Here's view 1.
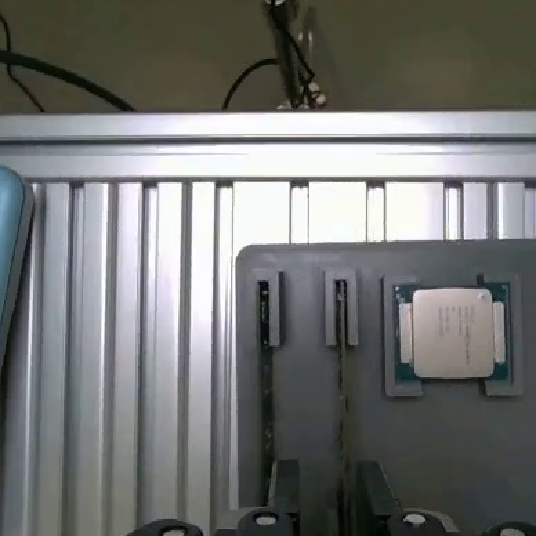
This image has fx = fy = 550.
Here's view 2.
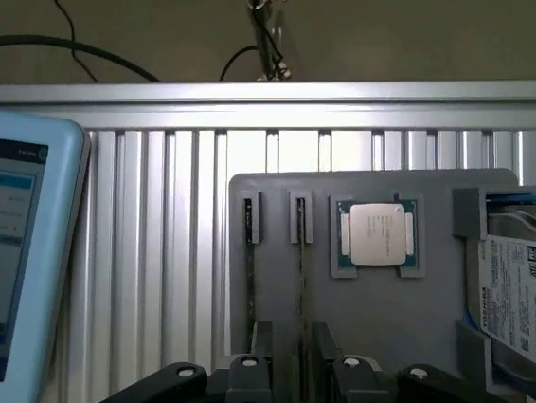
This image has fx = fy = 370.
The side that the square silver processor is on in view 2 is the right.
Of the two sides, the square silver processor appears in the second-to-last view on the right.
